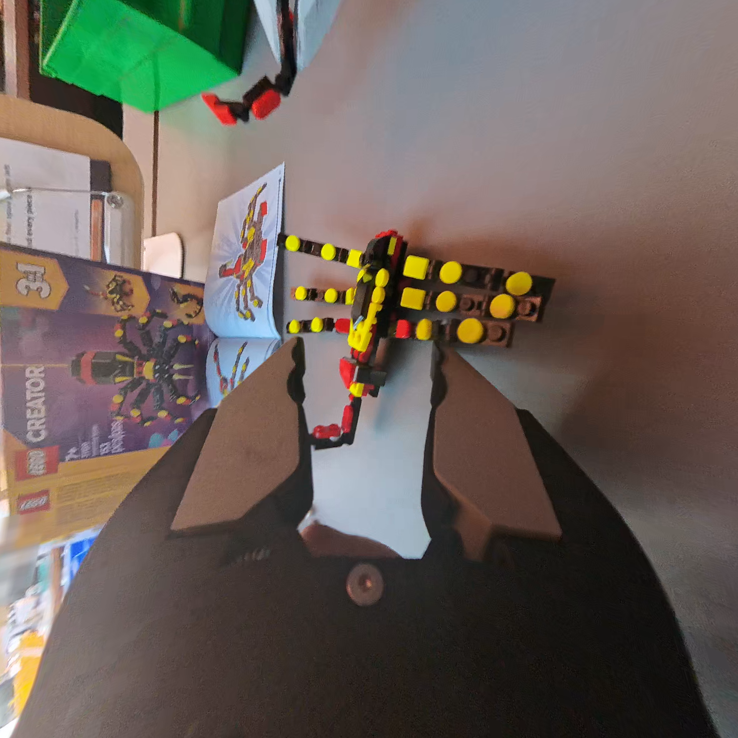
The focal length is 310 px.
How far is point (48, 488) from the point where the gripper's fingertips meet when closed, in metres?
0.25

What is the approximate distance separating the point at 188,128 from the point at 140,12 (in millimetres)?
142

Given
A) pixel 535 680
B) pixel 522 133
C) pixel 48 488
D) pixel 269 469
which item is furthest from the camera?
pixel 48 488

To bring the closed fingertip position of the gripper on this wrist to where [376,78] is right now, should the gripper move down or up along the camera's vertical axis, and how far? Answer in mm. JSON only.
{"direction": "up", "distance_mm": 150}

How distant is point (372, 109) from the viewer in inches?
7.02

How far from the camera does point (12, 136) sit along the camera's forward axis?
25.7 centimetres

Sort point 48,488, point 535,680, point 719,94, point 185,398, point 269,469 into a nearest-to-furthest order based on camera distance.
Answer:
1. point 535,680
2. point 269,469
3. point 719,94
4. point 48,488
5. point 185,398

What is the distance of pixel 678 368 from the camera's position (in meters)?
0.10

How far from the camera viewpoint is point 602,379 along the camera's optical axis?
0.369 feet

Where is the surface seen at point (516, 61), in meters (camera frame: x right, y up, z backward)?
(0.062, 0.129, -0.130)

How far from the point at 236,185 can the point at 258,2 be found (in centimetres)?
15.8

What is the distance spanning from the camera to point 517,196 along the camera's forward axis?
0.427ft

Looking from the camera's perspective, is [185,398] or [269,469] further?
[185,398]

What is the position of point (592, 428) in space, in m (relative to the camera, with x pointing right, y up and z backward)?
(0.083, -0.022, -0.115)

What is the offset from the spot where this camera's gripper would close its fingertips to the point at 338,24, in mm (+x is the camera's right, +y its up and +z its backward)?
(-19, 202, -42)

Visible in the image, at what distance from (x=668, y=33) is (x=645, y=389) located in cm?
11.6

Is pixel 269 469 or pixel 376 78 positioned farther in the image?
pixel 376 78

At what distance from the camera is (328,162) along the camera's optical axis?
0.20 meters

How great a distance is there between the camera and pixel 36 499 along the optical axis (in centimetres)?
20.7

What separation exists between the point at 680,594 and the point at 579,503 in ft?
0.26

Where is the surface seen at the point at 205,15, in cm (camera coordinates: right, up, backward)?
(-12.0, 25.9, -22.7)

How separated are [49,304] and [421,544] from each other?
0.28 m

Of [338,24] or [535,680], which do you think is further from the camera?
[338,24]

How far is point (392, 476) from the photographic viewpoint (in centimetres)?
17.4

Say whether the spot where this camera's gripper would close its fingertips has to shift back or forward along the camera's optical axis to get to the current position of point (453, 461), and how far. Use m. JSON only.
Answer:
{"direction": "back", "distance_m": 0.077}

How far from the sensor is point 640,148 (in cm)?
10.5

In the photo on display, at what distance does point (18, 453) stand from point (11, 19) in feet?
6.52
